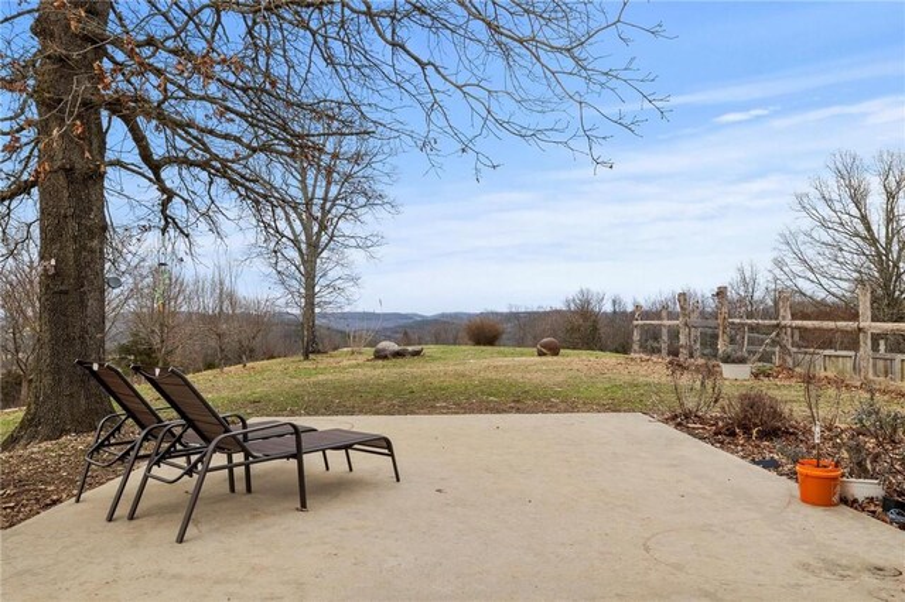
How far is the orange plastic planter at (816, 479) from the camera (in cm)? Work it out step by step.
Edge pixels: (819, 459), (819, 506)
Physical span ≈ 28.3 cm
Span in pixels = 506 - 459 = 47 px
Focal length ≈ 630 px
Distance from the camera = focal length * physical span / span in pixels = 630 * 28.3 / 47 = 379.3 cm
